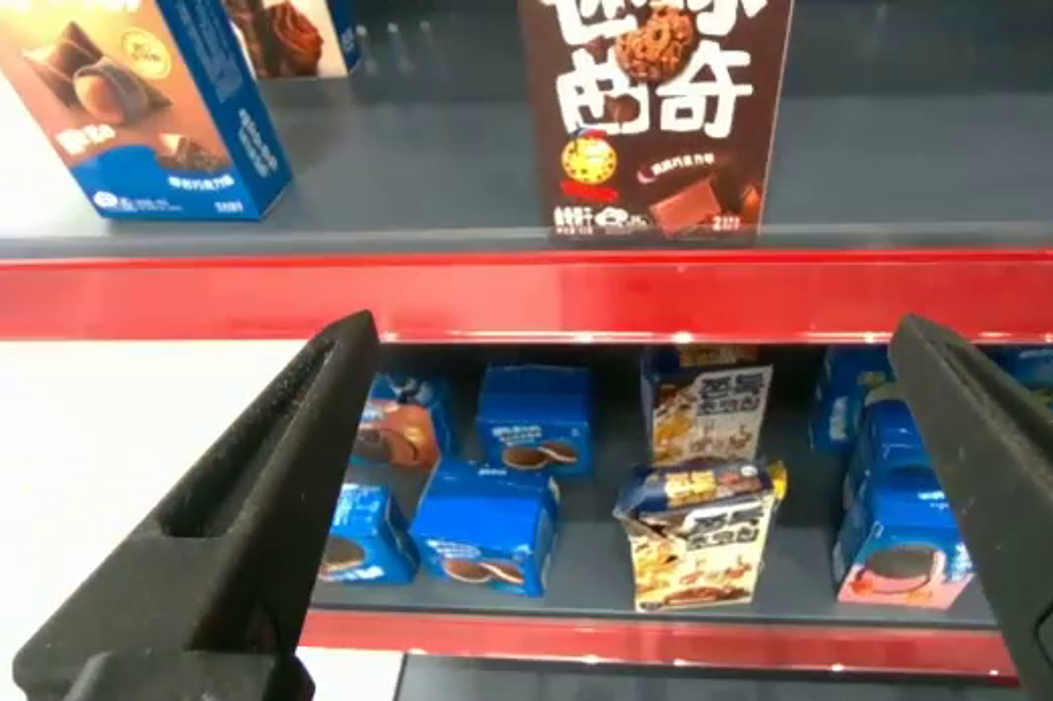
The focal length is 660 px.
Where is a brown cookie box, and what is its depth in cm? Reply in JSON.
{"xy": [655, 112], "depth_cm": 24.0}
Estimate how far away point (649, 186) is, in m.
0.261
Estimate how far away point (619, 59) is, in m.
0.227
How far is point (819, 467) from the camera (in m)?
0.650
